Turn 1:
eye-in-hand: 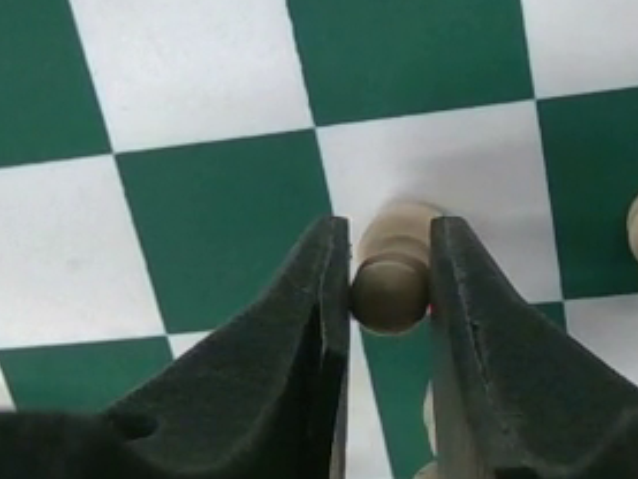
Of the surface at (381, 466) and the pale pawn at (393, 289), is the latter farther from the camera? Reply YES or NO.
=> NO
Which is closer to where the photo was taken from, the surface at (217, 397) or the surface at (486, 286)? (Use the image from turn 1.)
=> The surface at (217, 397) is in front.
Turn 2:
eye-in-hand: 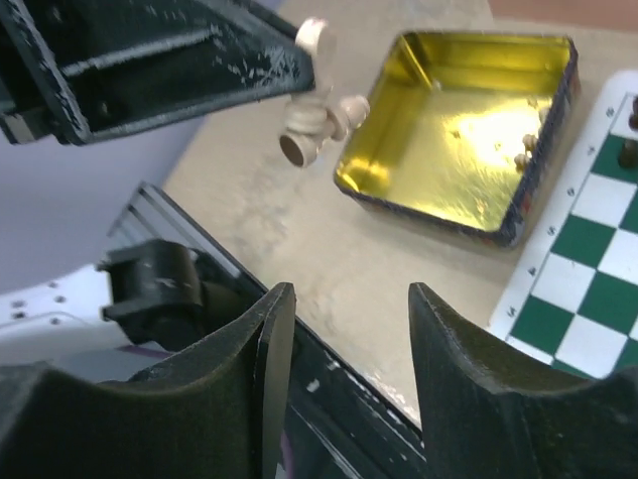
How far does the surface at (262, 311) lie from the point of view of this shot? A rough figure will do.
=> I'd say 12 centimetres.
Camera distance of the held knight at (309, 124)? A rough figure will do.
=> It's roughly 16 centimetres from the lens.
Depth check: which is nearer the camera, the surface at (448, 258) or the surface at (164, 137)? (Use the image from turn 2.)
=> Closer: the surface at (448, 258)
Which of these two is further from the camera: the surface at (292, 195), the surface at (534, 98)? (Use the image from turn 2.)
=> The surface at (292, 195) is deeper.
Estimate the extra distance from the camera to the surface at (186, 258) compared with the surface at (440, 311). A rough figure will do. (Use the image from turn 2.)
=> Close to 30 centimetres.
